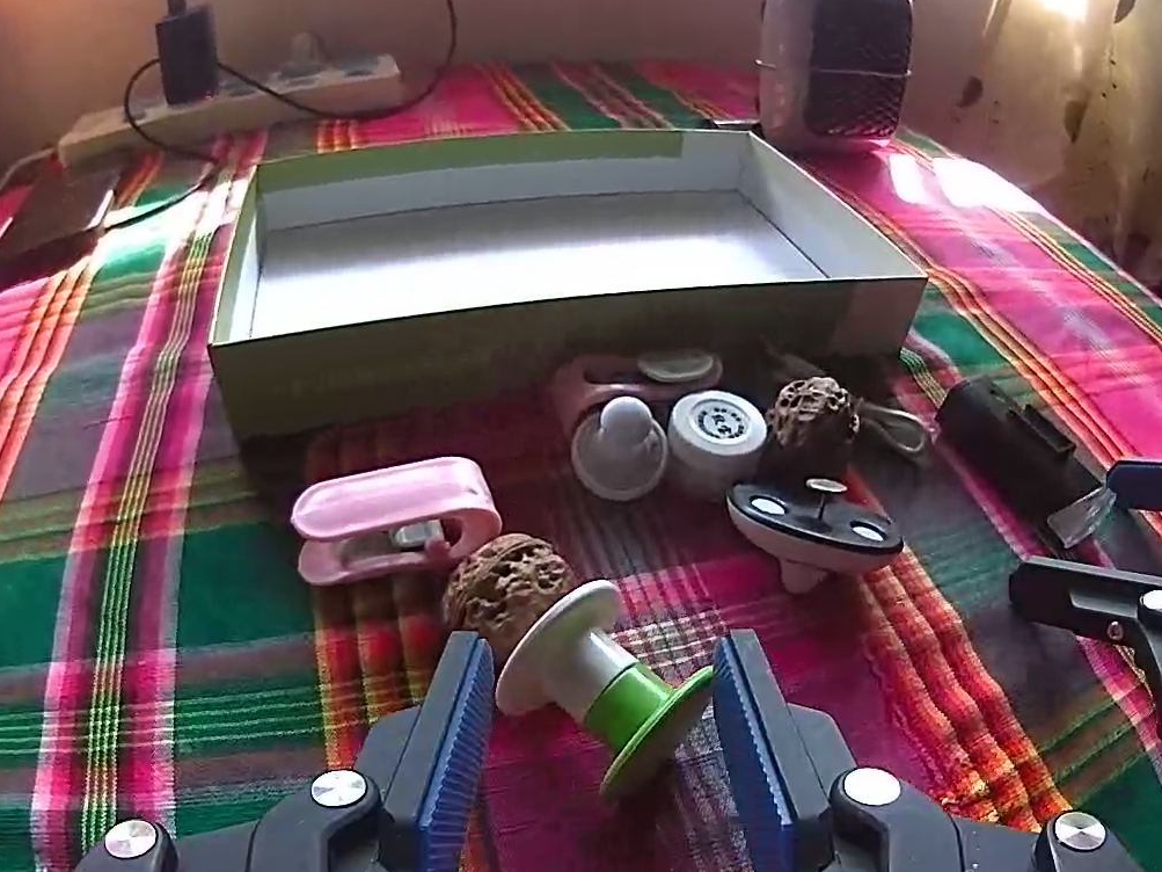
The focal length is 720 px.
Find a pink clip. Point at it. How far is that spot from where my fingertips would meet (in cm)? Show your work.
Where the fingertips would meet: at (598, 655), depth ≈ 13.1 cm
Pink clip: at (423, 515), depth ≈ 15.6 cm
Forward = object depth − fingertip depth = 15.6 − 13.1 = 2.5 cm
Right of the fingertips ≈ -3.9 cm
Down from the fingertips ≈ -2.4 cm
Total distance = √(forward² + right² + down²) = √(2.5² + (-3.9)² + (-2.4)²) = 5.2 cm
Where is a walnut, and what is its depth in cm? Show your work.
Location: (816, 416)
Opposite edges: (811, 476), (814, 377)
Size in pixels = √((814 − 811)² + (476 − 377)²) = 99 px
Physical size ≈ 2.8 cm
Depth = focal length × physical size ÷ size in pixels = 720 × 2.8 ÷ 99 = 20.4 cm
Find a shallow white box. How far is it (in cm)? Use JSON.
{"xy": [384, 280], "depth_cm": 26.3}
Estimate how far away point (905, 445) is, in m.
0.21
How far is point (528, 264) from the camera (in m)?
0.28
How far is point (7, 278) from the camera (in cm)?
25.9
